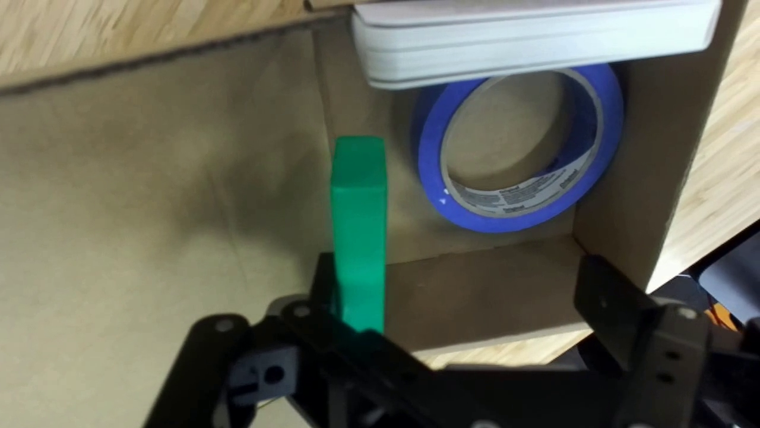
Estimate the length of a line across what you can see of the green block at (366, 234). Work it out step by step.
True size ≈ 1.6 cm
Opposite edges: (332, 234), (386, 234)
Apparent size = 386 − 332 = 54 px
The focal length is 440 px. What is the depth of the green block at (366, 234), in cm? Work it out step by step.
Depth = focal length × true size ÷ apparent size = 440 × 1.6 ÷ 54 = 13.0 cm
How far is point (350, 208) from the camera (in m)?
0.128
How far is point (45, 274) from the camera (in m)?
0.128
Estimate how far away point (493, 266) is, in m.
0.271
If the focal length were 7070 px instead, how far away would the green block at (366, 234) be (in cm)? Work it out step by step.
Depth = focal length × true size ÷ apparent size = 7070 × 1.6 ÷ 54 = 209.5 cm
